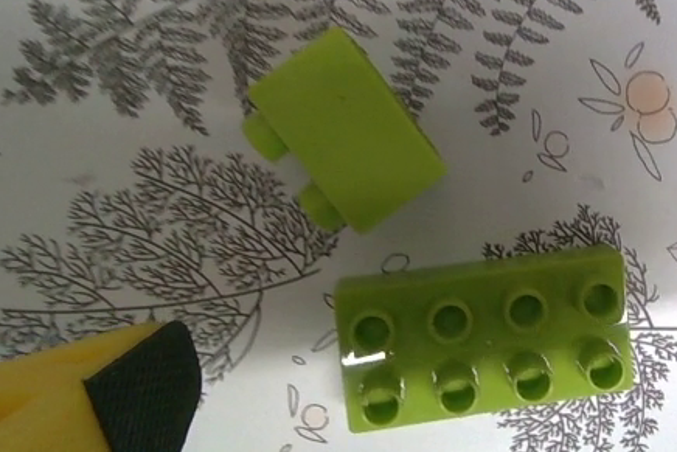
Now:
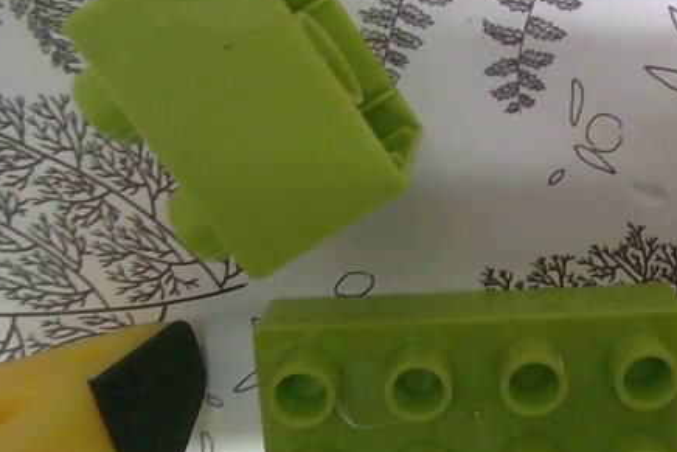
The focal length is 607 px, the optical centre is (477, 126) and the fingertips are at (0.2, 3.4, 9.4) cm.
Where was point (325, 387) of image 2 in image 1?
[388, 326]
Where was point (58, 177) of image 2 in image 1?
[185, 203]
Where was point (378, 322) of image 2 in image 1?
[418, 282]
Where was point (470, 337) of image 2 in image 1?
[481, 285]
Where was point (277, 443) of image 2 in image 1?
[356, 372]
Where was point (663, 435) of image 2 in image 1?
[615, 343]
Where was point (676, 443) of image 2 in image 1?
[624, 348]
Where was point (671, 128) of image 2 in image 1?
[600, 137]
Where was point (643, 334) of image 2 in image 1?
[595, 273]
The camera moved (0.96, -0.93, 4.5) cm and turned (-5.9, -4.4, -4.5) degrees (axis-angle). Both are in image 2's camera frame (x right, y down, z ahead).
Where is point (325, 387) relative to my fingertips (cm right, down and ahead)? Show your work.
In image 1: (388, 326)
Lens distortion: small
Corrected for the turn = (388, 326) rotated by (5.9, 4.4, 4.5) degrees = (425, 252)
Disparity in y = 252 - 387 = -135 px
Pixels from centre = 252 - 126 = 126 px
Depth = (focal length · move down - pixels from centre · move ahead) / disparity = (607 · (-0.93) - 126 · 4.5) / (-135) = (-564.51 - 567) / (-135) = -1131.51 / (-135) = 8.4 cm
Right of the camera = (x - centre x) · depth / focal length = (325 - 477) · 8.4 / 607 = -2.1 cm
Down from the camera = (y - centre y) · depth / focal length = (387 - 126) · 8.4 / 607 = 3.6 cm
Offset = (right, down, depth) - fingertips = (-2.1, 3.6, 8.4) - (0.2, 3.4, 9.4) = (-2.3, 0.2, -1.0) cm
Between the fingers? maybe
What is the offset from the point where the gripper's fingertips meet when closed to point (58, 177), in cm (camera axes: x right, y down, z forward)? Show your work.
In image 1: (185, 203)
Lens distortion: small
Corrected for the turn = (185, 203) rotated by (5.9, 4.4, 4.5) degrees = (239, 118)
Disparity in x = 239 - 58 = 181 px
Pixels from centre = 239 - 477 = -238 px
Depth = (focal length · move right - pixels from centre · move ahead) / disparity = (607 · 0.96 - (-238) · 4.5) / 181 = (582.72 - (-1071)) / 181 = 1653.72 / 181 = 9.1 cm
Right of the camera = (x - centre x) · depth / focal length = (58 - 477) · 9.1 / 607 = -6.3 cm
Down from the camera = (y - centre y) · depth / focal length = (177 - 126) · 9.1 / 607 = 0.8 cm
Offset = (right, down, depth) - fingertips = (-6.3, 0.8, 9.1) - (0.2, 3.4, 9.4) = (-6.5, -2.6, -0.3) cm
Between the fingers? no
